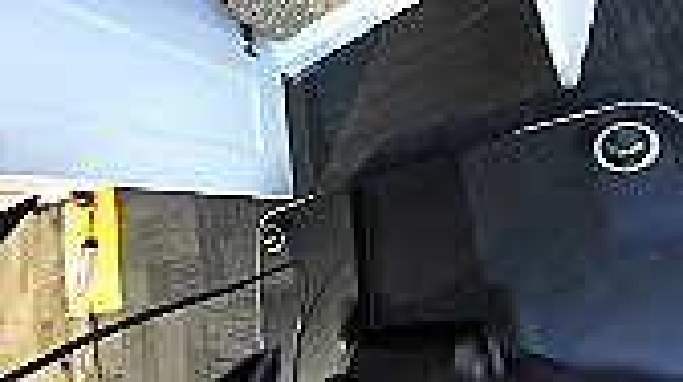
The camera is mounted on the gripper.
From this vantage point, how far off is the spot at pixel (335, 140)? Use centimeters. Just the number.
95
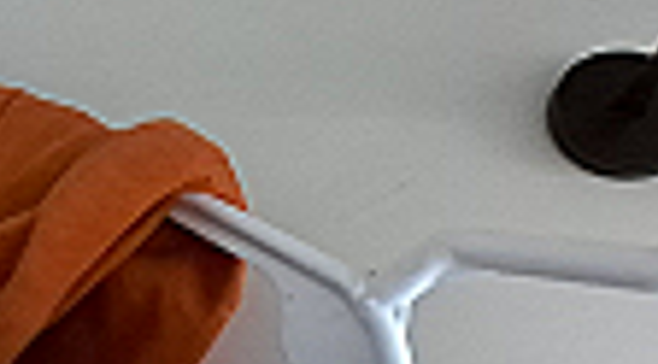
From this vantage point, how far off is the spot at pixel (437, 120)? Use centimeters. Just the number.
19
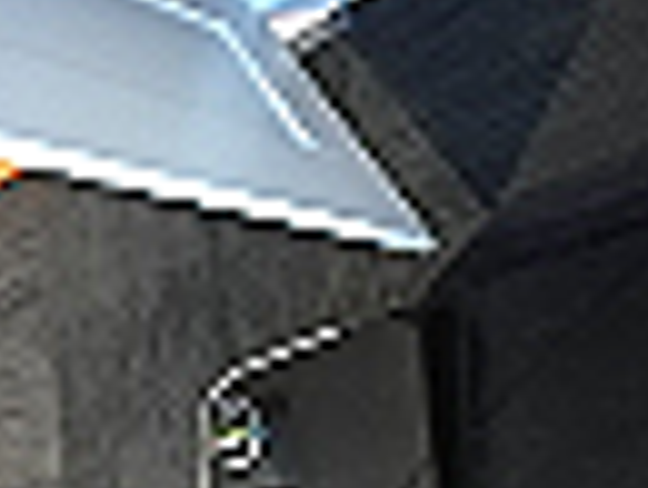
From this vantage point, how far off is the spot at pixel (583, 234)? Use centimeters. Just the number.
82
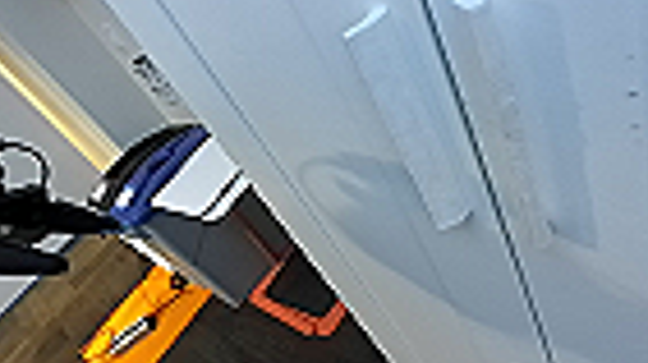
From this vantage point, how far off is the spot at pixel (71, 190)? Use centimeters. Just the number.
196
